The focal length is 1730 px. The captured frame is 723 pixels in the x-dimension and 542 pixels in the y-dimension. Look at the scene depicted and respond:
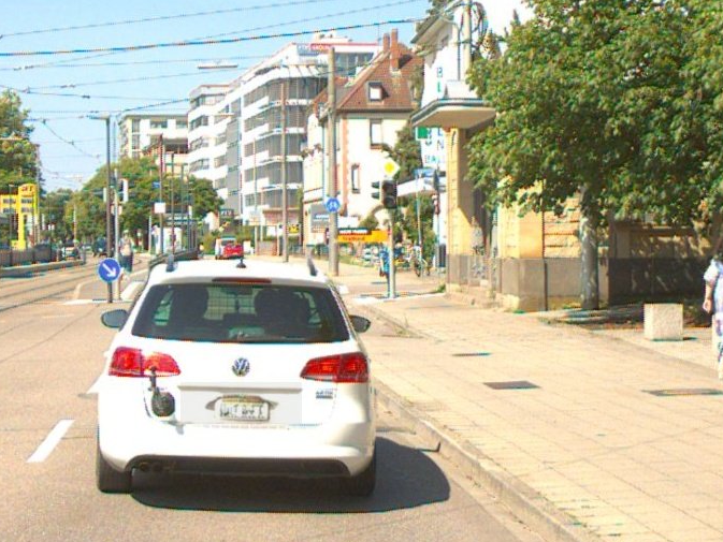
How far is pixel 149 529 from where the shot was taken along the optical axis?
9.47 metres

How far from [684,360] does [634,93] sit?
20.3 feet

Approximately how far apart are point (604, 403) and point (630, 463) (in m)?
4.56

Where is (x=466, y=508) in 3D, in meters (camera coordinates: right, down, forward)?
(0.64, 1.38, 10.64)

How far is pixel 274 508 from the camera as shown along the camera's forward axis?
10417 mm

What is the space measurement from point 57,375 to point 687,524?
12.9 meters

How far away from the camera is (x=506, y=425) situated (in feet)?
47.9

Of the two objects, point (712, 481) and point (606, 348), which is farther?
point (606, 348)

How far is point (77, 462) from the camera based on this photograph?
1259 centimetres

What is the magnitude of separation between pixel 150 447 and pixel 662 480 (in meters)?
3.22

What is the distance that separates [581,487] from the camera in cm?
1064

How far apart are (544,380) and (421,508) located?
28.2 ft

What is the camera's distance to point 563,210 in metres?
36.2

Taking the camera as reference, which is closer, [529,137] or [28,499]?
[28,499]

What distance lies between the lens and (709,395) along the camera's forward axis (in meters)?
16.6

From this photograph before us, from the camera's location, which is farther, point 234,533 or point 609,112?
point 609,112

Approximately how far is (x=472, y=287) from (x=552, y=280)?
648 centimetres

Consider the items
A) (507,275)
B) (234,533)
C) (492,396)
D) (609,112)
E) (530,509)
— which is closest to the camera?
(234,533)

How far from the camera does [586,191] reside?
102 feet

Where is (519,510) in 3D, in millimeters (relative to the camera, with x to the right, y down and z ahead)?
(957, 1387, 10624)

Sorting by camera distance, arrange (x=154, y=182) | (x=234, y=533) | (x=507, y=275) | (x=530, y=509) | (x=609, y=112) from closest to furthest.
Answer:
(x=234, y=533)
(x=530, y=509)
(x=609, y=112)
(x=507, y=275)
(x=154, y=182)

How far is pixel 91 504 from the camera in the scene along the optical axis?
10.4 meters

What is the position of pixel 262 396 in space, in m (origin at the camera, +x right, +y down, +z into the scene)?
(-0.57, 0.68, 9.87)
